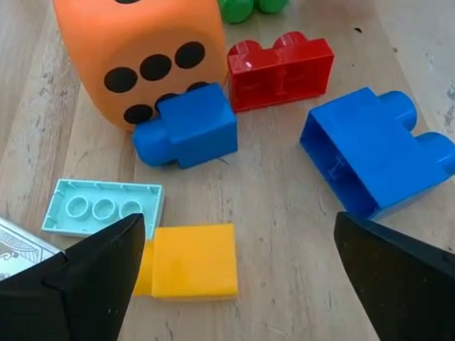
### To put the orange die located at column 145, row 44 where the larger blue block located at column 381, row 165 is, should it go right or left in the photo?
right

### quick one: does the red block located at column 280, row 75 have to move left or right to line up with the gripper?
left

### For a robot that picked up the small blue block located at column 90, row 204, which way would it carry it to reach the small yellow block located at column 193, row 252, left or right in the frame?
right

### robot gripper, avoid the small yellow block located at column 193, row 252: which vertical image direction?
up

